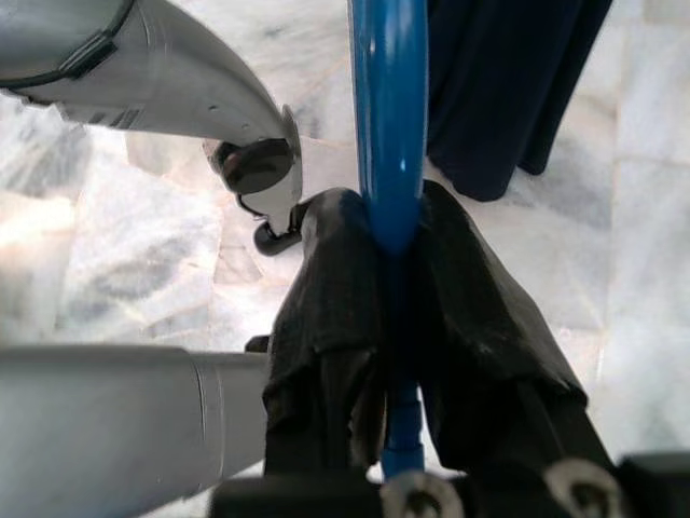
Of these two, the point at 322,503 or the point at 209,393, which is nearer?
the point at 322,503

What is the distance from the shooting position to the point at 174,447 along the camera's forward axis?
9.03 inches

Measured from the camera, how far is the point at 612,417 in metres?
0.683

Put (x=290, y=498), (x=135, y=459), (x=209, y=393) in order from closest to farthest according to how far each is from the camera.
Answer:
(x=290, y=498), (x=135, y=459), (x=209, y=393)

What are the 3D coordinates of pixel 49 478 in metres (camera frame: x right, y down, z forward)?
(-0.125, 0.095, 0.181)

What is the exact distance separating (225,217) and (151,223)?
15.9cm

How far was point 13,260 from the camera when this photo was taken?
91.3cm

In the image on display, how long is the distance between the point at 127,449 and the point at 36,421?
0.042 m

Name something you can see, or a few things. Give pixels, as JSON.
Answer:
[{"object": "blue hanger", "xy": [388, 130]}]

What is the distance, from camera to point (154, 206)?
882mm

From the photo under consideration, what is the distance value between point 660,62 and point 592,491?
102.5cm

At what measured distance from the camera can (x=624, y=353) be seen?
0.703m

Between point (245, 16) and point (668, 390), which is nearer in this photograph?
point (668, 390)

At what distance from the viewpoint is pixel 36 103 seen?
10.08 inches

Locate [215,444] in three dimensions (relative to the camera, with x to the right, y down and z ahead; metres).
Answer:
(-0.077, 0.113, 0.253)

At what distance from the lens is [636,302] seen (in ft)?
2.359

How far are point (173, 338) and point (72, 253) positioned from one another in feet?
0.977

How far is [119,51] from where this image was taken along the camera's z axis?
0.255m
